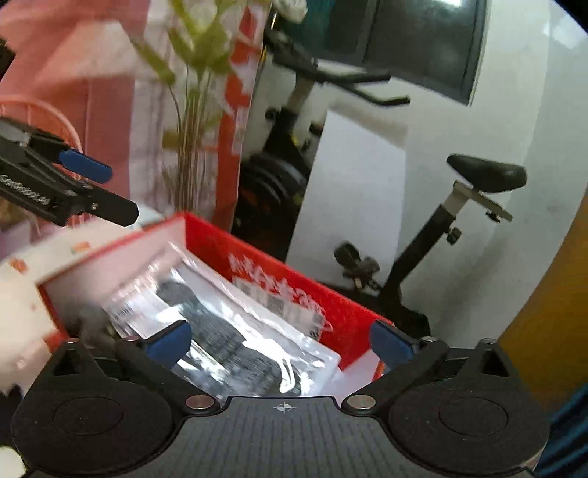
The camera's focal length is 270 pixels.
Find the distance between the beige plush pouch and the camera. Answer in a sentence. I can't tell, because I don't see any beige plush pouch.
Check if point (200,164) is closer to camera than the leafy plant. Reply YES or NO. NO
